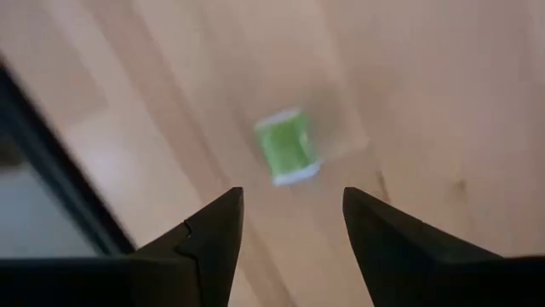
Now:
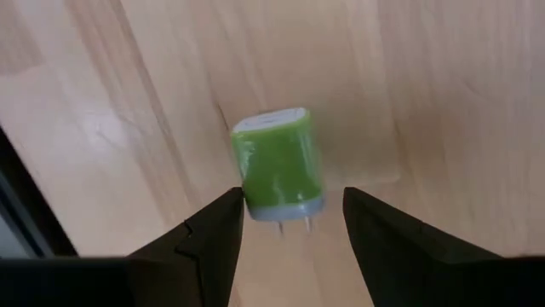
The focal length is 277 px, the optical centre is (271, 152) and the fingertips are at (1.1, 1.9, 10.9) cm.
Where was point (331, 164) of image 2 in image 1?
[319, 138]
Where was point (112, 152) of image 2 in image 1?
[161, 157]
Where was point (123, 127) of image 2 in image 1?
[168, 138]
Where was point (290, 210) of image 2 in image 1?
[296, 176]
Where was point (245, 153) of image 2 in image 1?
[262, 144]
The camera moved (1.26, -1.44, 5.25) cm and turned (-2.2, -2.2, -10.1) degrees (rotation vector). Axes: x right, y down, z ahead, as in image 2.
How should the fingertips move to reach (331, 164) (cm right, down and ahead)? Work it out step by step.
Same point in image 1: (319, 138)
Lens distortion: small
Corrected for the turn = (319, 138) rotated by (2.2, 2.2, 10.1) degrees = (333, 137)
Shift in y = 137 − 164 = -27 px
Pixels from centre = 137 − 152 = -15 px
Depth = (focal length × move down − pixels from centre × move ahead) ÷ shift = (277 × (-1.44) − (-15) × 5.25) ÷ (-27) = (-398.88 − (-78.75)) ÷ (-27) = -320.13 ÷ (-27) = 11.9 cm
Right of the camera = (x − centre x) × depth ÷ focal length = (331 − 271) × 11.9 ÷ 277 = 2.6 cm
Down from the camera = (y − centre y) × depth ÷ focal length = (164 − 152) × 11.9 ÷ 277 = 0.5 cm
Offset = (right, down, depth) − fingertips = (2.6, 0.5, 11.9) − (1.1, 1.9, 10.9) = (1.5, -1.4, 1.0) cm
Would the fingertips close on that exact spot? maybe
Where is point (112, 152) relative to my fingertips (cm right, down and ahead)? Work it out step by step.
Same point in image 1: (161, 157)
Lens distortion: small
Corrected for the turn = (161, 157) rotated by (2.2, 2.2, 10.1) degrees = (175, 128)
Shift in x = 175 − 112 = 63 px
Pixels from centre = 175 − 271 = -96 px
Depth = (focal length × move right − pixels from centre × move ahead) ÷ shift = (277 × 1.26 − (-96) × 5.25) ÷ 63 = (349.02 − (-504)) ÷ 63 = 853.02 ÷ 63 = 13.5 cm
Right of the camera = (x − centre x) × depth ÷ focal length = (112 − 271) × 13.5 ÷ 277 = -7.7 cm
Down from the camera = (y − centre y) × depth ÷ focal length = (152 − 152) × 13.5 ÷ 277 = 0.0 cm
Offset = (right, down, depth) − fingertips = (-7.7, 0.0, 13.5) − (1.1, 1.9, 10.9) = (-8.8, -1.9, 2.6) cm
Would the fingertips close on that exact spot? no
